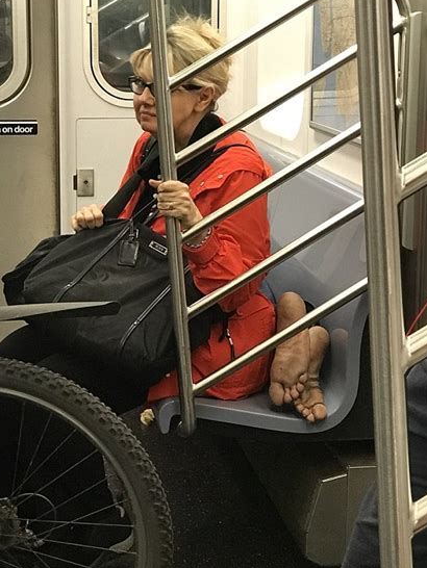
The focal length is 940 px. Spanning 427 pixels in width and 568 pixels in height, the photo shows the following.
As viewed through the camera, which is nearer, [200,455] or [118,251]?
[118,251]

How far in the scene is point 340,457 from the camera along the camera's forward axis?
2567 millimetres

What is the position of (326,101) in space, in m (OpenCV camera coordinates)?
(0.39, -0.63, 3.24)

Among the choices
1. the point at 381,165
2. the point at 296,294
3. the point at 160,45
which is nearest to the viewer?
the point at 381,165

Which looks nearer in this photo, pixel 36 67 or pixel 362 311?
pixel 362 311

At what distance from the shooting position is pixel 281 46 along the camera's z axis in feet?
12.4

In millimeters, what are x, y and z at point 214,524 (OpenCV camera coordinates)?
(2, 744, 2906)

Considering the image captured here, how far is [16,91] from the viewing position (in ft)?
12.6

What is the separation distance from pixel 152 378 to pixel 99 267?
30cm

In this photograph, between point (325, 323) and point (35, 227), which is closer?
point (325, 323)

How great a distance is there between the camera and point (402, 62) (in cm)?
244

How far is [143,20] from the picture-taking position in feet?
12.9

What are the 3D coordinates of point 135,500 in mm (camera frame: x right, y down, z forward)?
(-170, 477, 2067)

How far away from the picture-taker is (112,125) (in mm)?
3977

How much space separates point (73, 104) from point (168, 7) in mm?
570

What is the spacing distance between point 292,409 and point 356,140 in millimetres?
925

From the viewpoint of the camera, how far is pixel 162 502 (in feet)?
6.82

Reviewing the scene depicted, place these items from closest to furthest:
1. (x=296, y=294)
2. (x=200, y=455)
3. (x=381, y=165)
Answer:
(x=381, y=165) → (x=296, y=294) → (x=200, y=455)

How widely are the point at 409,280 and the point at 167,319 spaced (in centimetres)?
71

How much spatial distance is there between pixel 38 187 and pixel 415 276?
197cm

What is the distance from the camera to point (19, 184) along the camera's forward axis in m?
3.94

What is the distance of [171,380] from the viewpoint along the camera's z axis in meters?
2.37

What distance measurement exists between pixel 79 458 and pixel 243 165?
33.9 inches
